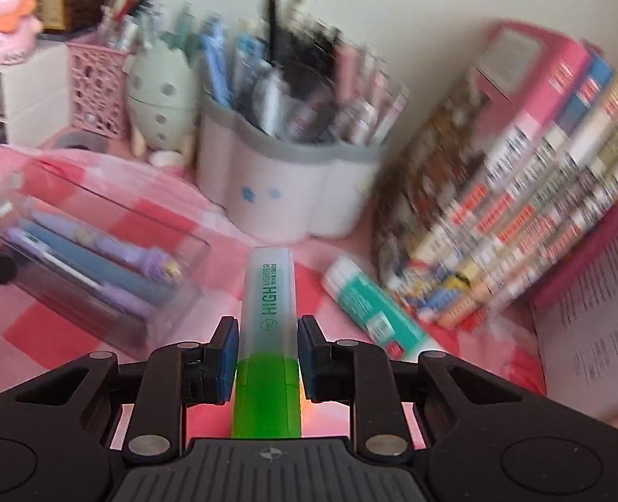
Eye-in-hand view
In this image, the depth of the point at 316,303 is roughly 29.0 cm.
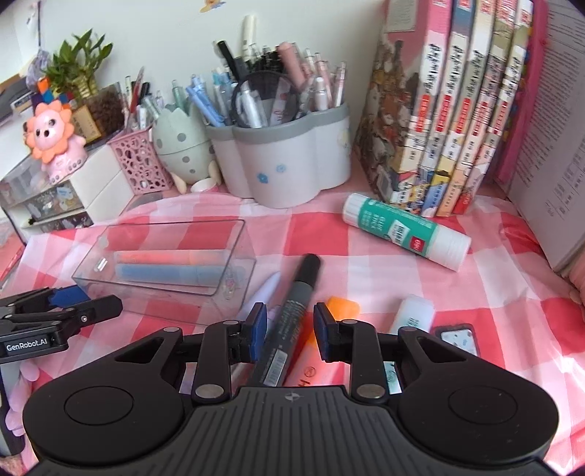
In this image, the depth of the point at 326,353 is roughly 9.7 cm.
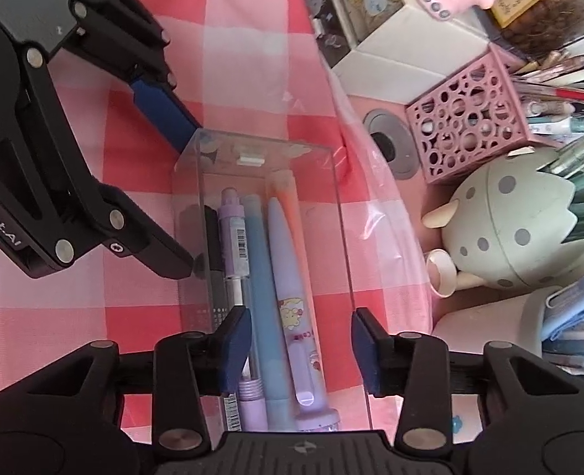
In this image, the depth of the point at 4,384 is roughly 14.2 cm.
